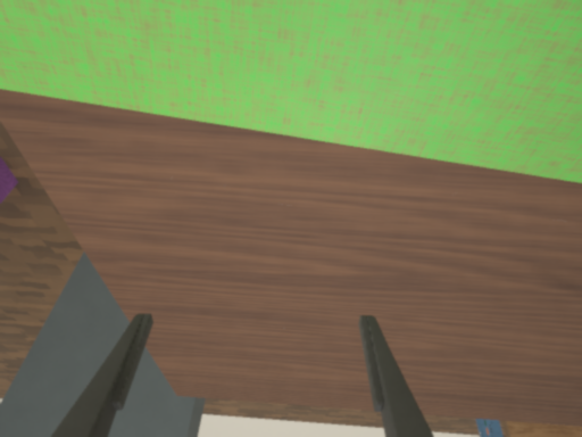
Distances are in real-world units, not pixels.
[INFO] est. distance the spot at pixel (x=67, y=255) to the spot at pixel (x=475, y=240): 2175 mm
[INFO] Distance (the spot at pixel (x=235, y=329), the spot at pixel (x=30, y=56)): 386 mm
[INFO] the spot at pixel (x=39, y=107) ↔ the spot at pixel (x=80, y=329) distance: 1344 mm
[INFO] estimated depth of the spot at pixel (x=39, y=107): 274 mm
